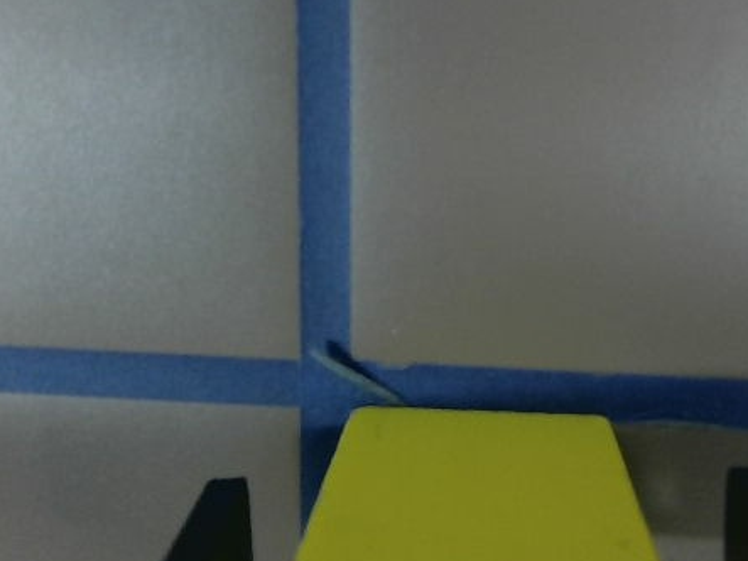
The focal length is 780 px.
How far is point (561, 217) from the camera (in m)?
0.154
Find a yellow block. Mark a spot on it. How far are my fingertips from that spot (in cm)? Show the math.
Where the fingertips would meet: pixel (482, 491), depth ≈ 16.0 cm
Yellow block: pixel (480, 509), depth ≈ 13.0 cm
Forward = object depth - fingertip depth = 13.0 - 16.0 = -3.0 cm
Right of the fingertips ≈ -0.3 cm
Down from the fingertips ≈ -0.8 cm
Distance = sqrt(forward^2 + right^2 + down^2) = sqrt((-3.0)^2 + (-0.3)^2 + (-0.8)^2) = 3.1 cm
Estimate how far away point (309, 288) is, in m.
0.161
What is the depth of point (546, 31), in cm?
14.9
